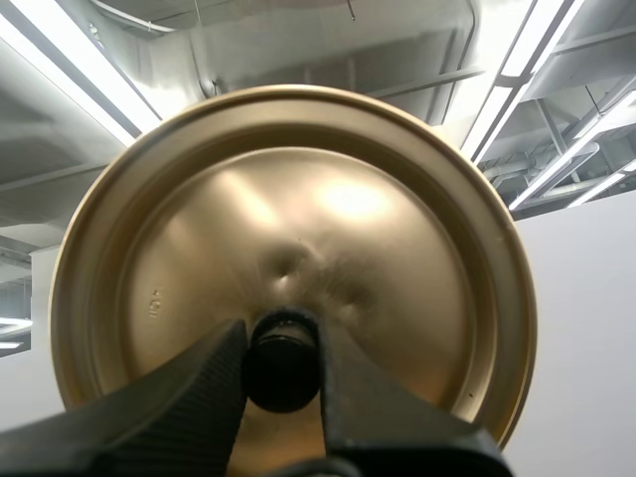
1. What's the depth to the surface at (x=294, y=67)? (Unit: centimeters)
196.9 centimeters
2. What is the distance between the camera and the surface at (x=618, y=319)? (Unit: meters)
0.404 meters
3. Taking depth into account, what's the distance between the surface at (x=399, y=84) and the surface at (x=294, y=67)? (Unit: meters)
0.636 meters
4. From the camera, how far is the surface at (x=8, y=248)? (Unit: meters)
3.327 meters
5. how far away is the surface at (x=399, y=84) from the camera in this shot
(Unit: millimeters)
2215 millimeters
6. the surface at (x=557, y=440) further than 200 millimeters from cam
yep
